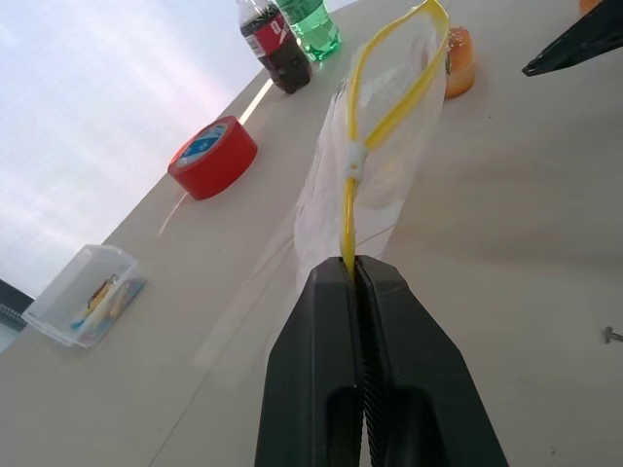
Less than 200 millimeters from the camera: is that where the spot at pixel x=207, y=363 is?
no

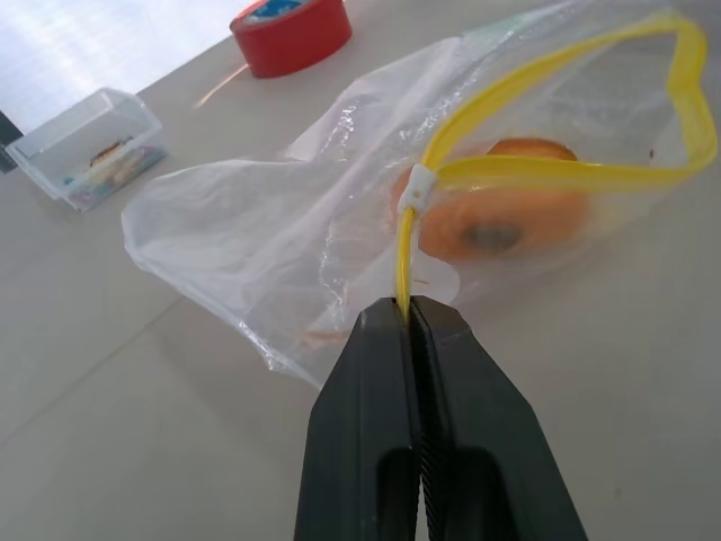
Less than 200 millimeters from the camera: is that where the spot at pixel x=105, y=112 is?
no

